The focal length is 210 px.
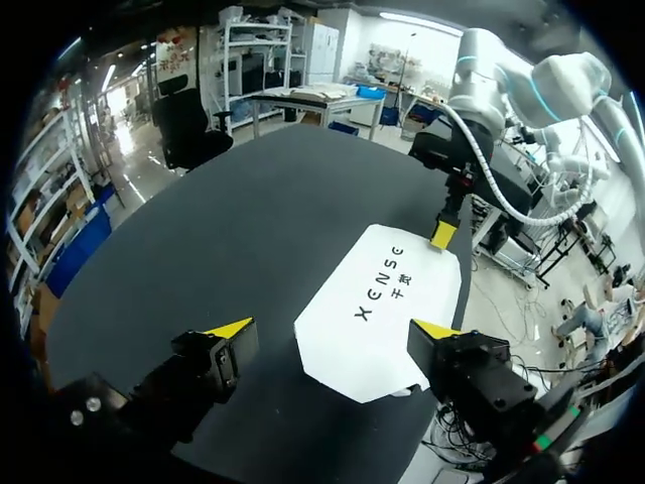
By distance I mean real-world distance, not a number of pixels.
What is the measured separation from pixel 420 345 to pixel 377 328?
0.127 meters

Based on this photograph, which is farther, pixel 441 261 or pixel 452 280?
pixel 441 261

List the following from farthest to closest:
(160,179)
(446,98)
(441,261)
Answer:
(446,98) > (160,179) > (441,261)

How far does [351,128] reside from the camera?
207.1 centimetres

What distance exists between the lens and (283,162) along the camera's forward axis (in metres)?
0.508

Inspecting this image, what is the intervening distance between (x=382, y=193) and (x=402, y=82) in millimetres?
4318

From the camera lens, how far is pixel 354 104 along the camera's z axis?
136.0 cm

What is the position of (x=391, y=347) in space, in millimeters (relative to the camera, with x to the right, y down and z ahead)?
(60, 99, 192)

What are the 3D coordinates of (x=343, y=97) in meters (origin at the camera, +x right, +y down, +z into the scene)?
(0.084, -1.140, 1.294)

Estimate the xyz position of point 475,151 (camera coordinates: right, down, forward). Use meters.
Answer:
(0.180, -0.123, 0.202)

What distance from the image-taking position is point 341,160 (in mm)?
544

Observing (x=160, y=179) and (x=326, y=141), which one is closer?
(x=326, y=141)

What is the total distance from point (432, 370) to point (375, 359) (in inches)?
5.00

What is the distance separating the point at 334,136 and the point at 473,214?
162.6 cm

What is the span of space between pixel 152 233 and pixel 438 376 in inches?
19.10

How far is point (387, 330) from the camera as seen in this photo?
20.6 cm

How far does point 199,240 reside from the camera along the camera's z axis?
32.0 cm

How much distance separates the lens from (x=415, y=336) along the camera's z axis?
0.095 m

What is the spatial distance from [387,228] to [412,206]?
16.8 cm

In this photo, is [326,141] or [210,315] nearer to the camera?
[210,315]

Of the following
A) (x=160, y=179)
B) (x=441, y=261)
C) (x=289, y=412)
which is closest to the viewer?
(x=289, y=412)

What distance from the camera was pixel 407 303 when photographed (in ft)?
0.752

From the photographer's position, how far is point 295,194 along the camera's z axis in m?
0.424
